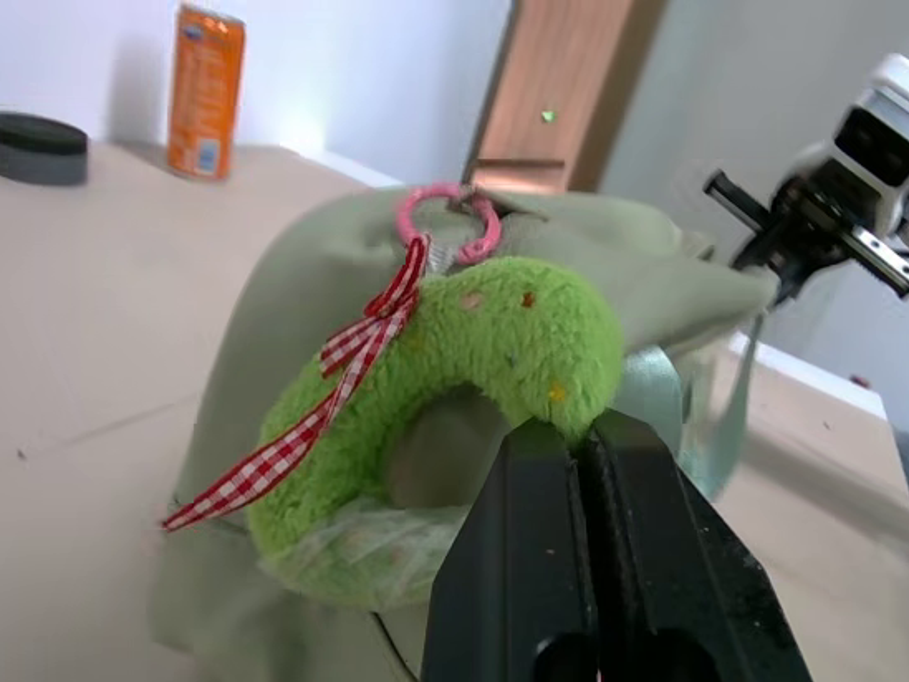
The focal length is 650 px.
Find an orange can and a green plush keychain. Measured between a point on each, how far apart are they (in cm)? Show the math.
Orange can: pixel (202, 91), depth ≈ 59.3 cm
Green plush keychain: pixel (480, 355), depth ≈ 10.3 cm
Offset in the image plane ≈ 39.7 cm
Depth offset = 59.3 - 10.3 = 49.0 cm
Total distance = √(offset in the image plane² + depth offset²) = √(39.7² + 49.0²) = 63.1 cm
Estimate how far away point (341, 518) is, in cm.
11.7
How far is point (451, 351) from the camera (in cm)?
10.8
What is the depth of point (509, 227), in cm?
15.1
